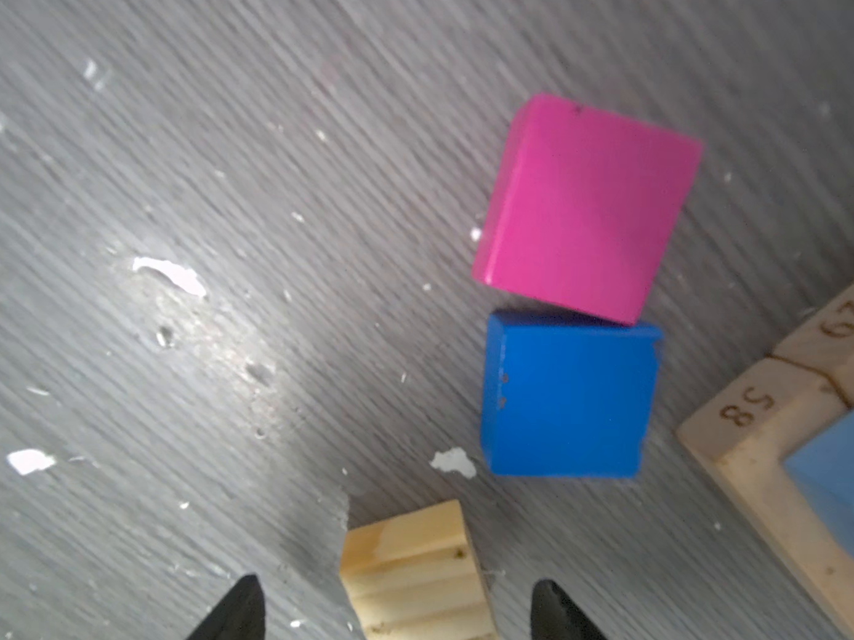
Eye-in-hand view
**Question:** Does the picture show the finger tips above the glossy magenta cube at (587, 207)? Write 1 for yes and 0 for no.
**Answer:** 0

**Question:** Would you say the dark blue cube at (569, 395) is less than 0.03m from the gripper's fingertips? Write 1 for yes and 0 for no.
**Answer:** 0

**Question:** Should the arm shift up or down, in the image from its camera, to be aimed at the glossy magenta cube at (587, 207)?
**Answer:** up

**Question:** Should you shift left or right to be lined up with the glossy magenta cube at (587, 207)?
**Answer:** right

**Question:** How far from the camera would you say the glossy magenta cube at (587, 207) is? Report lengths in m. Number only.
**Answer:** 0.069

